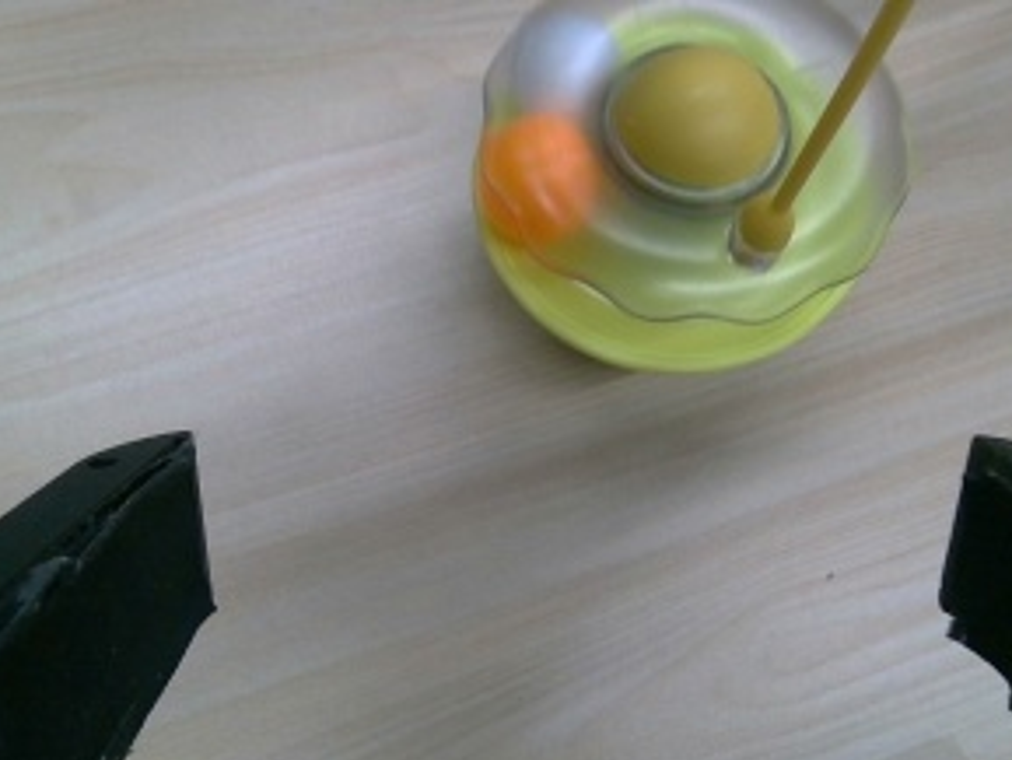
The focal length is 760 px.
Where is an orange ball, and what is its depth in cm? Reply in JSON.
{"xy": [537, 159], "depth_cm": 14.8}
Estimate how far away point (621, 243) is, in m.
0.14
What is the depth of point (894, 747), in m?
0.18
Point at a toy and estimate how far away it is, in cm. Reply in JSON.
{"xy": [688, 194], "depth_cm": 14.3}
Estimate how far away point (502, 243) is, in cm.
15.6
